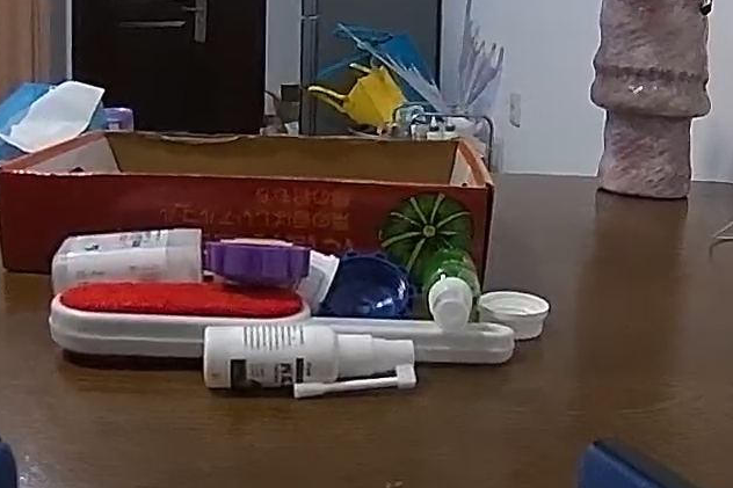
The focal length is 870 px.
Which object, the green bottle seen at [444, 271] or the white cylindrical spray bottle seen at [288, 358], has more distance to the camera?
green bottle

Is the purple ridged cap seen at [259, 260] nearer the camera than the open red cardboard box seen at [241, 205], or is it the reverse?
purple ridged cap

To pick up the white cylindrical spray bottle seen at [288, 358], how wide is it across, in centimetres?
3.4

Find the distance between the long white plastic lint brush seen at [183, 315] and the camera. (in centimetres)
41.9

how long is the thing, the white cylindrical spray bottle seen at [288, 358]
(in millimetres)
98

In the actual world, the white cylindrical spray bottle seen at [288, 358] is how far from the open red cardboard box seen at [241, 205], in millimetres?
182

